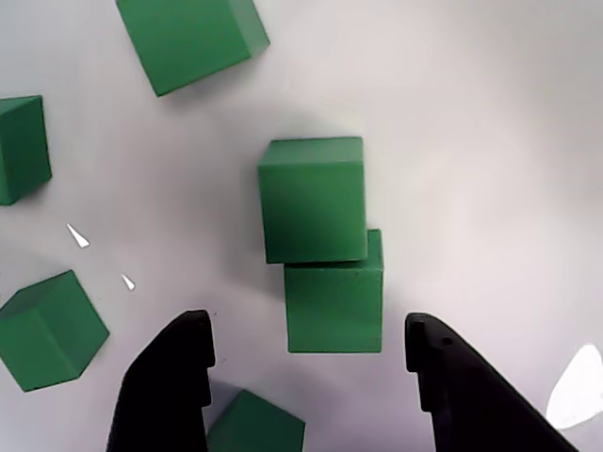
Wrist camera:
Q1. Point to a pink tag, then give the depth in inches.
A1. There isn't a pink tag in this view.

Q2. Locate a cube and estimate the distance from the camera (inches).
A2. (335, 301), 4.3 inches

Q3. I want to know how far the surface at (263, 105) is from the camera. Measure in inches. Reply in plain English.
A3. The z-distance from the camera to the surface at (263, 105) is 4.3 inches.

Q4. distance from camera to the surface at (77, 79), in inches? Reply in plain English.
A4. From the lens, the surface at (77, 79) is about 4.1 inches away.

